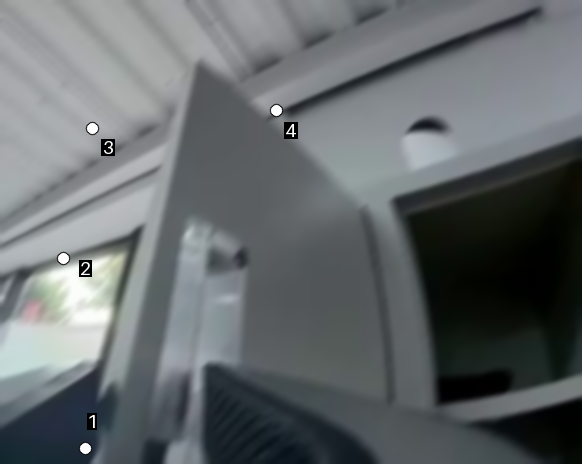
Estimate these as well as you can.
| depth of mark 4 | 126cm |
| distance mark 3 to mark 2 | 123cm |
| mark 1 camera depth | 8cm |
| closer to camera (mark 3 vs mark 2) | mark 3 |
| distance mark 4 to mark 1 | 131cm |
